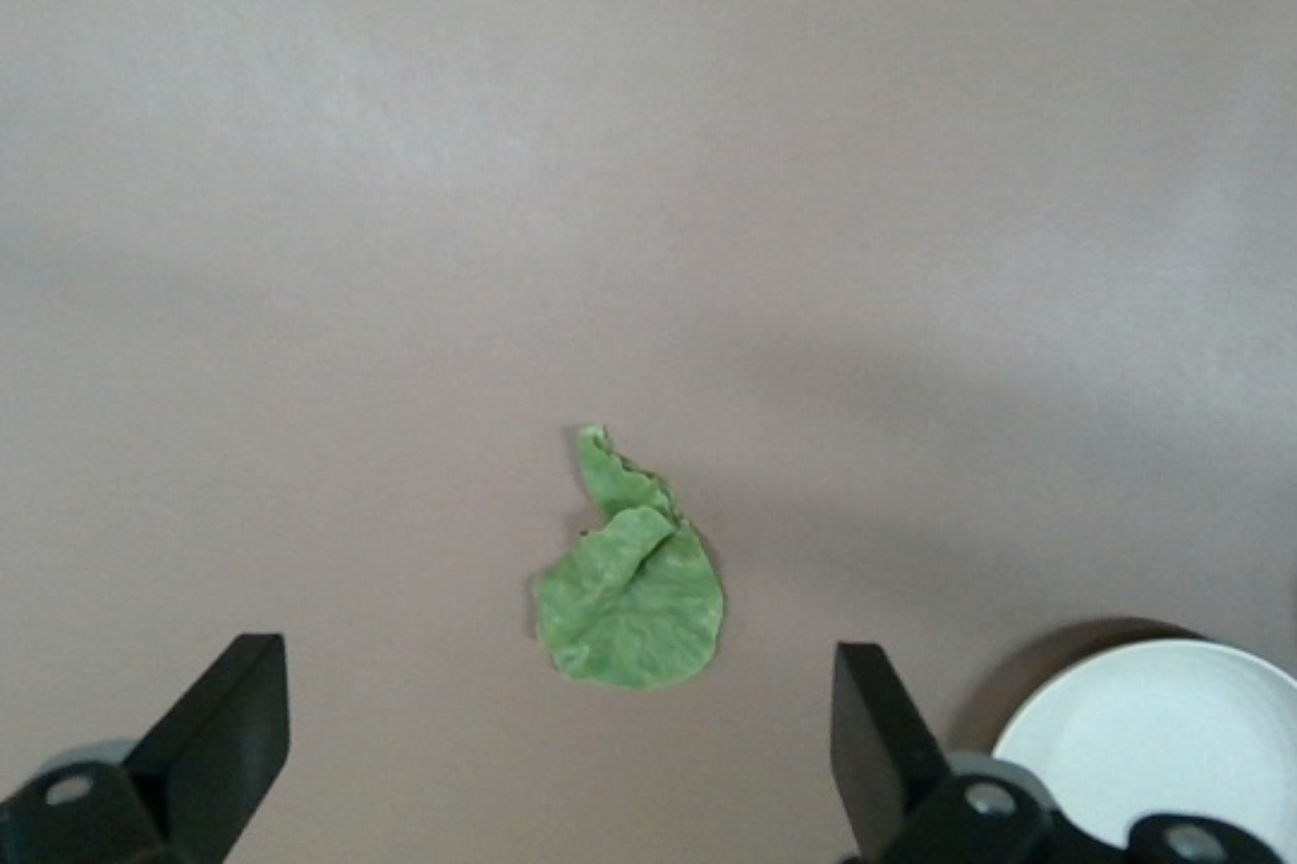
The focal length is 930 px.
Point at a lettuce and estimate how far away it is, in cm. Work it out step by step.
Position in the image: (630, 592)
Opposite edges: (606, 685), (664, 482)
Apparent size = sqrt((664 - 606)^2 + (685 - 482)^2) = 211 px
Real size ≈ 12.2 cm
Distance from the camera = focal length * real size / apparent size = 930 * 12.2 / 211 = 53.8 cm
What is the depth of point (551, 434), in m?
0.512
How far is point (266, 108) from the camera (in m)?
0.499
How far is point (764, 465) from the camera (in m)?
0.510
